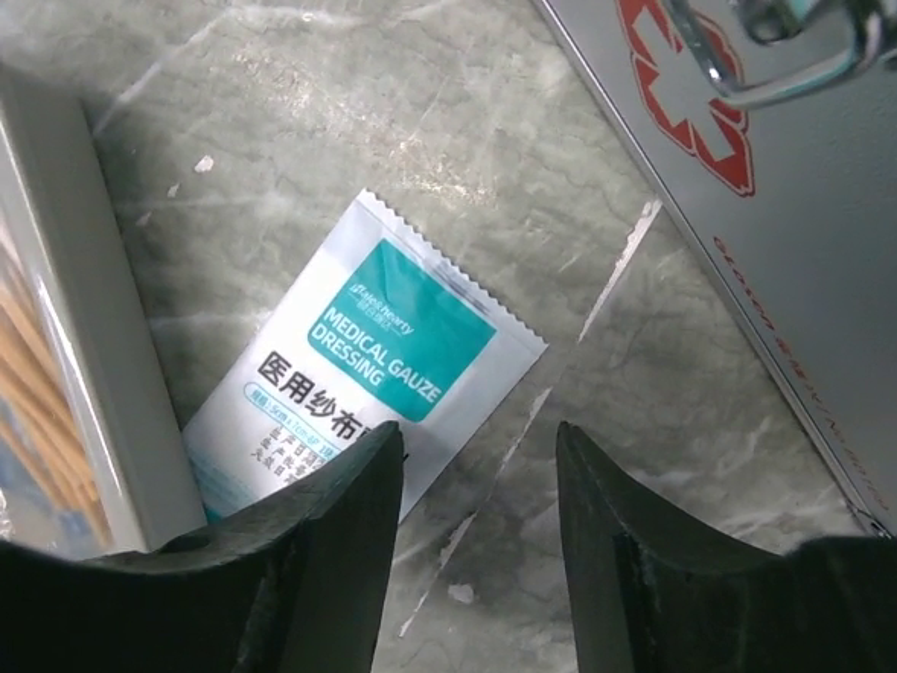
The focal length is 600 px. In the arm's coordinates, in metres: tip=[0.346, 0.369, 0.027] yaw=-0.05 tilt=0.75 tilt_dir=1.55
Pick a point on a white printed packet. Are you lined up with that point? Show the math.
White printed packet: pixel (381, 335)
Spot straight below the gripper: (478, 431)
Offset right in the image ≈ -0.024 m
Offset up in the image ≈ 0.025 m
Image right, in the arm's axes = (cos(yaw), sin(yaw)) = (cos(-0.05), sin(-0.05)) = (0.999, -0.050)
Image up, in the arm's axes = (-sin(yaw), cos(yaw)) = (0.050, 0.999)
Move = offset right × image right + offset up × image up = -0.024 × (0.999, -0.050) + 0.025 × (0.050, 0.999) = (-0.023, 0.026) m
Goal = tip + move = (0.346, 0.369) + (-0.023, 0.026) = (0.323, 0.395) m
Distance to move = √((-0.023)² + 0.026²) = 0.035 m
Lined up (within 0.02 m)? 0.035 ≥ 0.02, so no
